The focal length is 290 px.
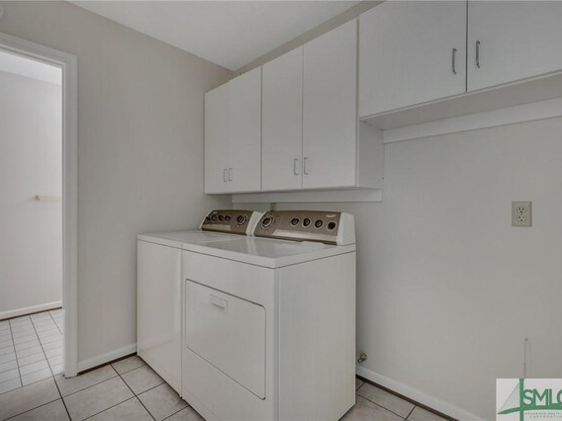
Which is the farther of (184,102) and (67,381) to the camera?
(184,102)

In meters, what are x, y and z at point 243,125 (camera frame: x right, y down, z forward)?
(-0.28, -0.65, 2.24)

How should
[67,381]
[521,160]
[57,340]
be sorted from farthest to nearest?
[57,340]
[67,381]
[521,160]

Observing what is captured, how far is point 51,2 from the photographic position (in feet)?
6.26

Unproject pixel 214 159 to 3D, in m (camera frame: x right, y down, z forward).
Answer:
(-0.58, -0.45, 2.58)

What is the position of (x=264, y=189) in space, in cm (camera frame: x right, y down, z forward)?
(-12, -15, 208)

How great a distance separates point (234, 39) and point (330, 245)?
186cm

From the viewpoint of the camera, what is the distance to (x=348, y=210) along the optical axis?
80.8 inches

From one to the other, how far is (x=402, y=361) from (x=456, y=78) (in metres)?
1.59

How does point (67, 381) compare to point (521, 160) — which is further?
point (67, 381)

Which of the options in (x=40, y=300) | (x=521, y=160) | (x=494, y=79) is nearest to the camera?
(x=494, y=79)

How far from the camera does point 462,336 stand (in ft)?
5.17

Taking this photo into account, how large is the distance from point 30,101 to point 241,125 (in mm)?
2527

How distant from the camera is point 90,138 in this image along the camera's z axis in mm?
2081

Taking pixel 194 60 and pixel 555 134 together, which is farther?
pixel 194 60

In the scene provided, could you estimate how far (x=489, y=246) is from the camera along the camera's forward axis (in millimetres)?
1487

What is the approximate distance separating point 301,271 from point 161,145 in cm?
175

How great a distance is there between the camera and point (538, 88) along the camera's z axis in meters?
1.21

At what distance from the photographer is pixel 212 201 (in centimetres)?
282

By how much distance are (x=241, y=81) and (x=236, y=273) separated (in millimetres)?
1553

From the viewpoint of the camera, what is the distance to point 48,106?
3221 millimetres

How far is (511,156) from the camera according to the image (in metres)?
1.42

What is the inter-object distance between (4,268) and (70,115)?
2.05 metres
